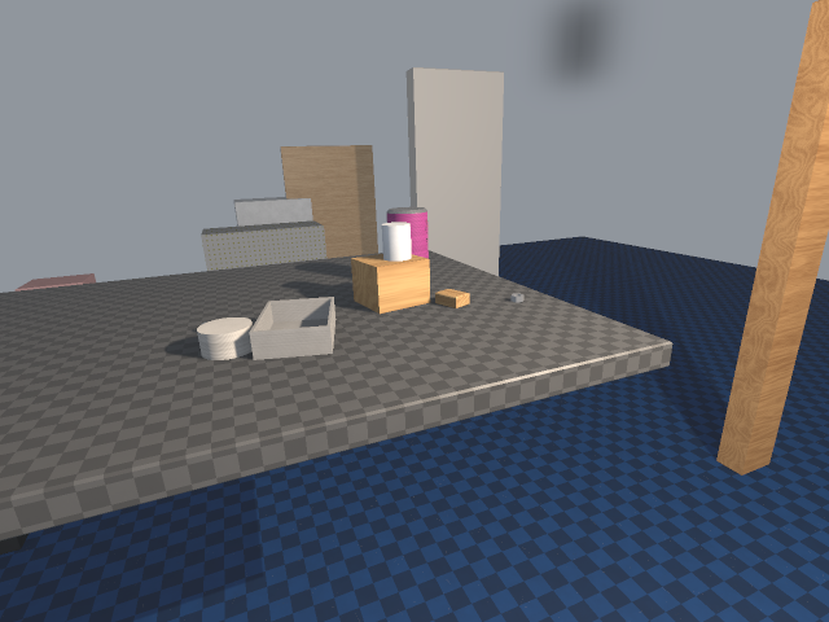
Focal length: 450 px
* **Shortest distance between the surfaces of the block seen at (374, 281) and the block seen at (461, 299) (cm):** 0.9
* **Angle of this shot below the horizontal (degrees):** 18
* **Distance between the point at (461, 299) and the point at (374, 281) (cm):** 12.1
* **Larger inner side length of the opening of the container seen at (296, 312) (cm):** 10.7
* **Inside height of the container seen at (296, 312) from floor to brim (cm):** 2.8
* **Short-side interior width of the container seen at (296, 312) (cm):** 7.5
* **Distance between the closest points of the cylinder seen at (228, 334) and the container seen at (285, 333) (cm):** 0.5
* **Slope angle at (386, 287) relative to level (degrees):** 90
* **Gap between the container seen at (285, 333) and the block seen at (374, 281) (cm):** 5.6
